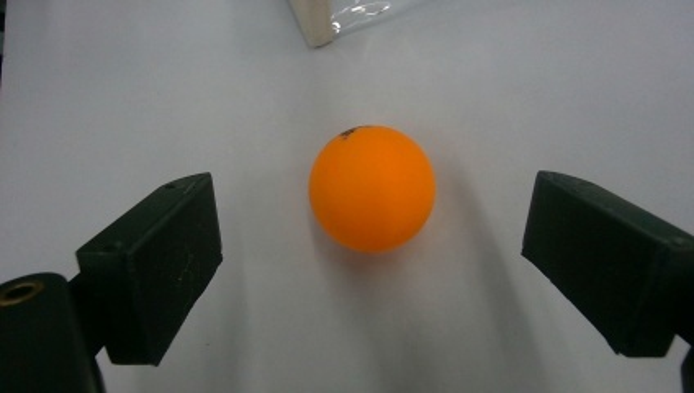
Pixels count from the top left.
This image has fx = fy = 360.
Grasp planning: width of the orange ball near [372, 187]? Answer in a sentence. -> The span of the orange ball near [372, 187] from edge to edge is 3.9 cm.
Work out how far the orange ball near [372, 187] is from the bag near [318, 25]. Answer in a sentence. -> Between the orange ball near [372, 187] and the bag near [318, 25], the distance is 8.8 cm.
